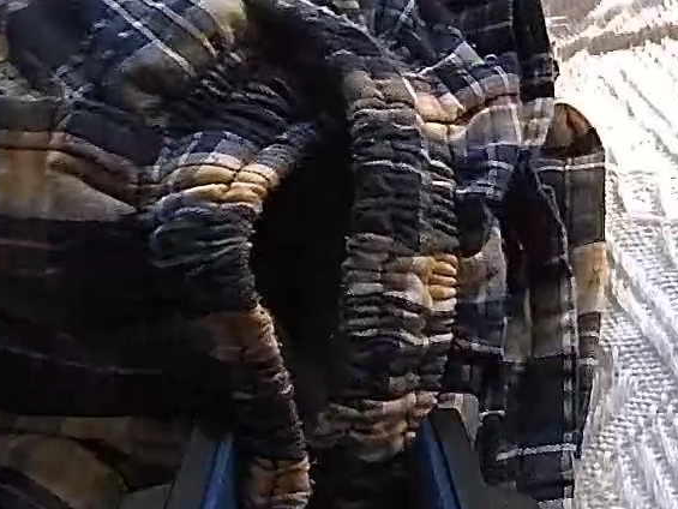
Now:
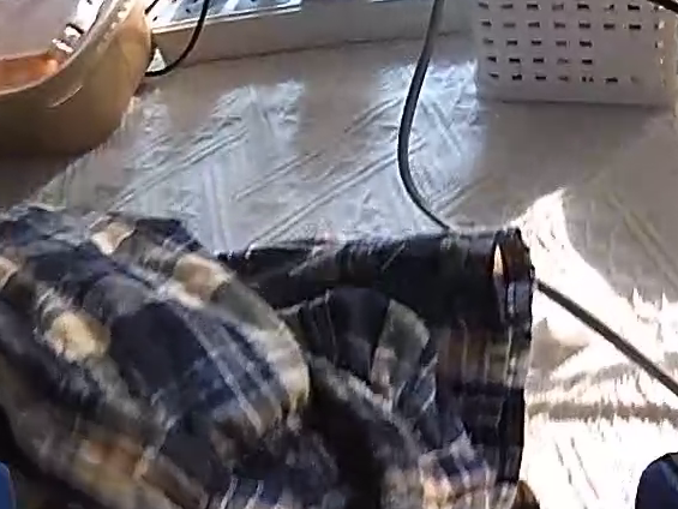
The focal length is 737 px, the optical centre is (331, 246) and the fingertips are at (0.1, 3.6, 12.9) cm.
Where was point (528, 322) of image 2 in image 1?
out of view
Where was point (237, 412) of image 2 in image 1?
[152, 57]
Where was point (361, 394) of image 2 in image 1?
[312, 8]
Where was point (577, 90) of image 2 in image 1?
out of view
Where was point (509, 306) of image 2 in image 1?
out of view
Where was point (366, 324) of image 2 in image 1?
out of view
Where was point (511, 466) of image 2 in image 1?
[541, 76]
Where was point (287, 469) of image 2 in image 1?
[233, 113]
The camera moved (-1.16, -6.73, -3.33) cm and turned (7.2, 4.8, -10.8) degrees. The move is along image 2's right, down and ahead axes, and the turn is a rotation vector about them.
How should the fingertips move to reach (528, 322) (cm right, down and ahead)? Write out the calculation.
Same point in image 1: out of view, so can't triangulate
Depth ≈ 20.4 cm
Right of the camera ≈ 5.6 cm
Down from the camera ≈ 2.2 cm
From the fingertips = (right, down, depth) - fingertips = (5.6, 2.2, 20.4) - (0.1, 3.6, 12.9) = (5.5, -1.4, 7.5) cm
Between the fingers? no
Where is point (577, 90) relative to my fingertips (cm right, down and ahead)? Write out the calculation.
Same point in image 1: out of view, so can't triangulate
Depth ≈ 31.4 cm
Right of the camera ≈ 11.1 cm
Down from the camera ≈ -7.0 cm
From the fingertips = (right, down, depth) - fingertips = (11.1, -7.0, 31.4) - (0.1, 3.6, 12.9) = (11.0, -10.6, 18.5) cm
Between the fingers? no
